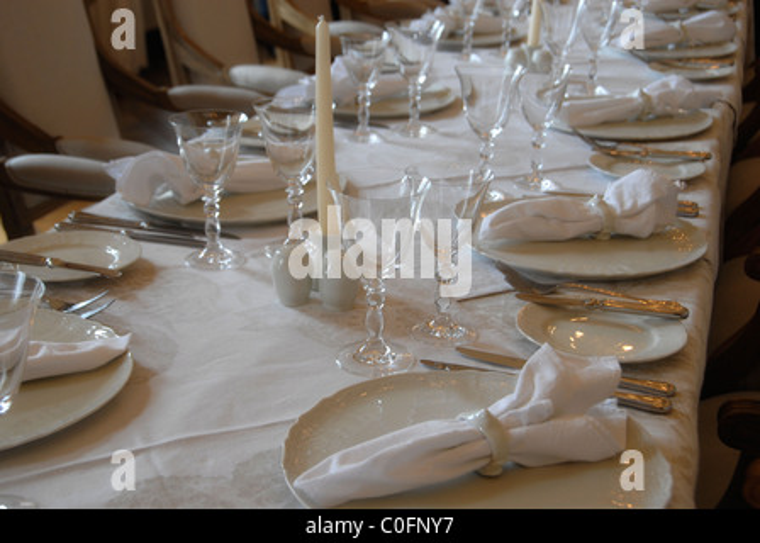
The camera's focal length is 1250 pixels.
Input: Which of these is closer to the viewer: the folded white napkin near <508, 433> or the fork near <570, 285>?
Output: The folded white napkin.
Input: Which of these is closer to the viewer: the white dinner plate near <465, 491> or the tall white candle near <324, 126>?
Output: The white dinner plate.
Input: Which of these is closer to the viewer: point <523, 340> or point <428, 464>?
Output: Point <428, 464>.
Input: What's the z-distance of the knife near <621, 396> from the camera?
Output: 99.9 centimetres.
